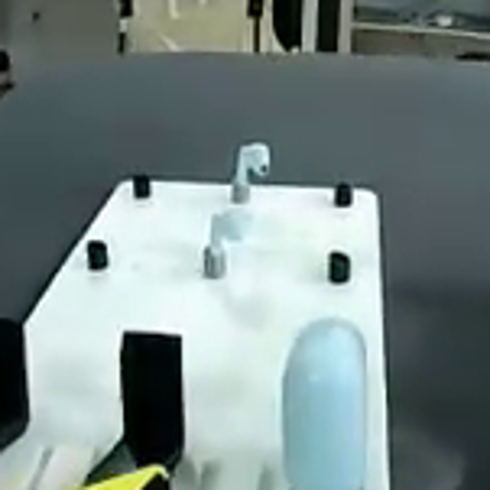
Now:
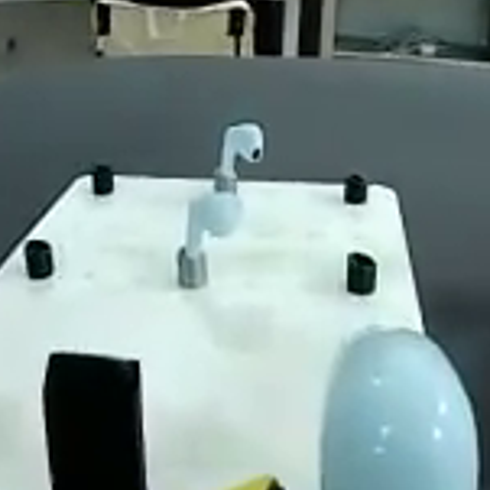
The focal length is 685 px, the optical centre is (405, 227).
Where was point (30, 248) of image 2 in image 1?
[90, 246]
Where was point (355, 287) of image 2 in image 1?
[334, 278]
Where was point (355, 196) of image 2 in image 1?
[342, 199]
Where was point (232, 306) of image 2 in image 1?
[244, 294]
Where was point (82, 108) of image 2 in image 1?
[120, 118]
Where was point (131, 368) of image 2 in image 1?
[176, 341]
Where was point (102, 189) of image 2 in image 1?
[141, 193]
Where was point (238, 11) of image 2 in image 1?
out of view
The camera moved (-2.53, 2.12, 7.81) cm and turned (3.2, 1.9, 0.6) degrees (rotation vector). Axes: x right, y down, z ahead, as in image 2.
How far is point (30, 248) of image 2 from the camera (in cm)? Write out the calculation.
Match in image 1: (90, 246)
Lens distortion: too large to triangulate
Depth by eye: about 22.5 cm
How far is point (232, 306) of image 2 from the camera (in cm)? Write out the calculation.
Match in image 1: (244, 294)
Lens distortion: too large to triangulate
Depth by eye: about 22.6 cm
